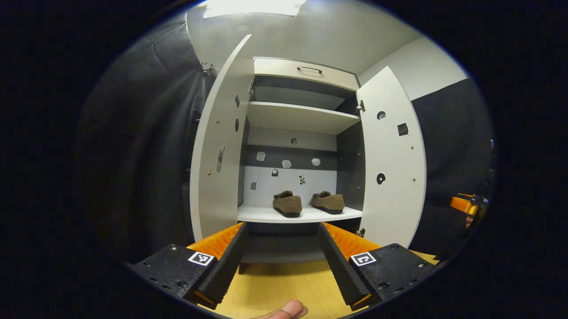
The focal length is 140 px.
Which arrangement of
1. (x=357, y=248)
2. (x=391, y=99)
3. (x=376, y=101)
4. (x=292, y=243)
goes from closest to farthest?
(x=357, y=248)
(x=391, y=99)
(x=376, y=101)
(x=292, y=243)

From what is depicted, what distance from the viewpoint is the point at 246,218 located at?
413 mm

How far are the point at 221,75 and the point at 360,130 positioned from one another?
21.85 inches

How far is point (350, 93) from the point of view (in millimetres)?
549

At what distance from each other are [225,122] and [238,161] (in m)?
0.188

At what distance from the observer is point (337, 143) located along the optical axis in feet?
2.463

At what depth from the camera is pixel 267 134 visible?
72.4 centimetres

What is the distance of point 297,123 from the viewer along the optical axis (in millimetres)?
654

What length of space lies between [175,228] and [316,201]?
75.5 centimetres

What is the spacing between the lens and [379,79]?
0.342 m

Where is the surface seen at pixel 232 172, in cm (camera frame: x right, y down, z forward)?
(-13.3, 2.8, 35.7)

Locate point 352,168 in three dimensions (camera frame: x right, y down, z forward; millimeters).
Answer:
(313, 28, 591)

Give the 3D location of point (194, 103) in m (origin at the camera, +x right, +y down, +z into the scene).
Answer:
(-0.581, -0.440, 0.717)

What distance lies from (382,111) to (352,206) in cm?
46.1

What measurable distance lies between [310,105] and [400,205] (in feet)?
2.295

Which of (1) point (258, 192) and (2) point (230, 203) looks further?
(1) point (258, 192)

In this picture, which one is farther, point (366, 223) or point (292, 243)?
point (292, 243)

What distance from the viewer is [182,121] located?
2.112 feet

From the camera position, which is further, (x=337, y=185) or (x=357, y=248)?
(x=337, y=185)

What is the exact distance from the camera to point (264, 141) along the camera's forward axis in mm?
719

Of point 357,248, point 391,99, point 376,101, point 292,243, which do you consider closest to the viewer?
point 357,248

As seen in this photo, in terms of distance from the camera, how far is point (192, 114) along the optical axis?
0.713m

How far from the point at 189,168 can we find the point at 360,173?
0.867 meters
